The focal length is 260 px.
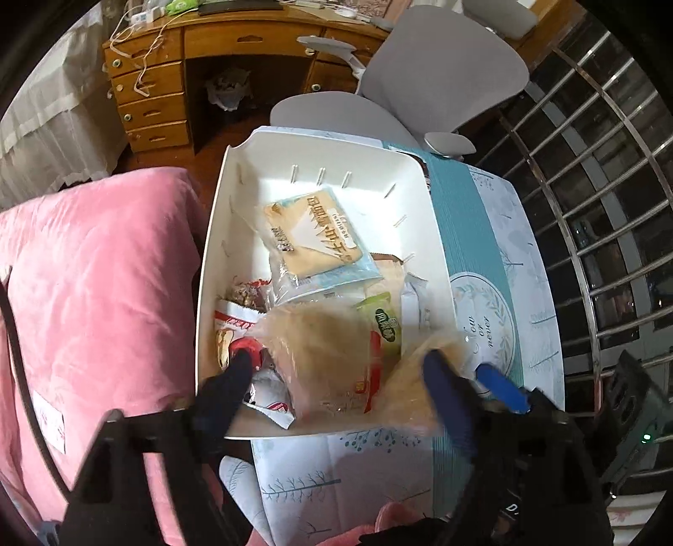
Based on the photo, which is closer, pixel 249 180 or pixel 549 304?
pixel 249 180

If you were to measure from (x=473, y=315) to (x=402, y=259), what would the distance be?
15.4 centimetres

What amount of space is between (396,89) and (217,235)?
32.34 inches

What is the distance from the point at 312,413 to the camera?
0.22 metres

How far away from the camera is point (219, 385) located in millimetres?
87

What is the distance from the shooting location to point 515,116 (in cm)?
58.8

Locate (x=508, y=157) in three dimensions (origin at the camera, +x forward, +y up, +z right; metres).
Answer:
(0.668, 0.441, 0.599)

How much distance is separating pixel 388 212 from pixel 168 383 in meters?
0.46

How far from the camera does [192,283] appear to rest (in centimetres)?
51.8

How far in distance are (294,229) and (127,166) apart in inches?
51.37

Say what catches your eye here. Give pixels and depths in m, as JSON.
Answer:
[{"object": "table cloth", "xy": [475, 235], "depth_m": 0.432}, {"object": "bench", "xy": [505, 252], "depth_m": 0.449}]

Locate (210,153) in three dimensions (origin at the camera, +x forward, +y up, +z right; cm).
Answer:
(108.6, 66.4, -62.9)

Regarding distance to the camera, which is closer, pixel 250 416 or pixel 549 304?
pixel 250 416

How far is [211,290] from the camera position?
8.56 inches

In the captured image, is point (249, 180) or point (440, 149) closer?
point (249, 180)

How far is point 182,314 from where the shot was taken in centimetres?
44.1

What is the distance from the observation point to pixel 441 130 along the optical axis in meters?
0.64

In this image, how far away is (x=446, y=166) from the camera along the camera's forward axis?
0.48 m
